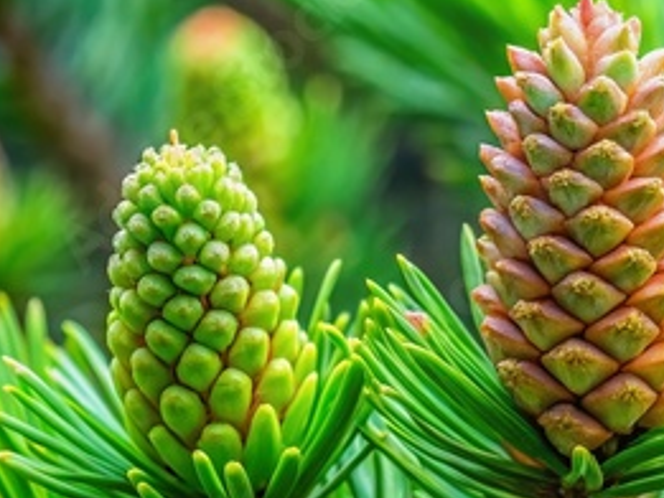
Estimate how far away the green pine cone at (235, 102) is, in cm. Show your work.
Opposite edges: (245, 17), (246, 175)
True span ≈ 2.9 cm
Span in pixels = √((246 - 245)² + (175 - 17)²) = 158 px
Focal length ≈ 3470 px
Distance = focal length · true span / span in pixels = 3470 · 2.9 / 158 = 63.7 cm
